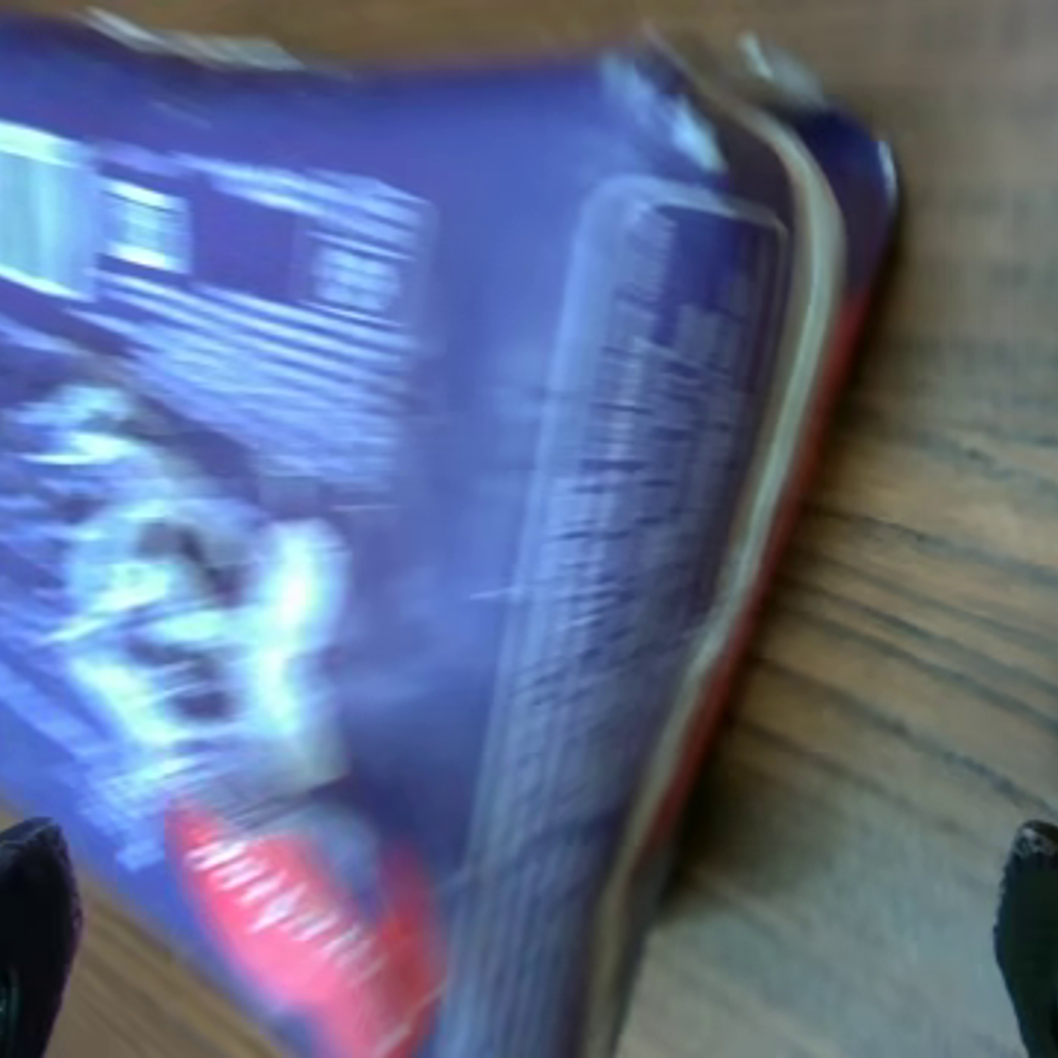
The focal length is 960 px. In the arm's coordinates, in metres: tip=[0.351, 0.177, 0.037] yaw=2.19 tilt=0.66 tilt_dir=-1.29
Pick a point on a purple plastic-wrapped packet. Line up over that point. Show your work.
Purple plastic-wrapped packet: pixel (395, 336)
Going straight down, the gripper lands at: (539, 867)
Error right in the image ≈ -0.015 m
Error up in the image ≈ 0.053 m
Image right, in the arm's axes = (cos(yaw), sin(yaw)) = (cos(2.19), sin(2.19)) = (-0.580, 0.814)
Image up, in the arm's axes = (-sin(yaw), cos(yaw)) = (-0.814, -0.580)
Move = error right × image right + error up × image up = -0.015 × (-0.580, 0.814) + 0.053 × (-0.814, -0.580) = (-0.034, -0.043) m
Goal = tip + move = (0.351, 0.177) + (-0.034, -0.043) = (0.317, 0.134) m
Length of the move = √((-0.034)² + (-0.043)²) = 0.055 m
Lined up before moving (within 0.02 m)? 0.055 ≥ 0.02, so no
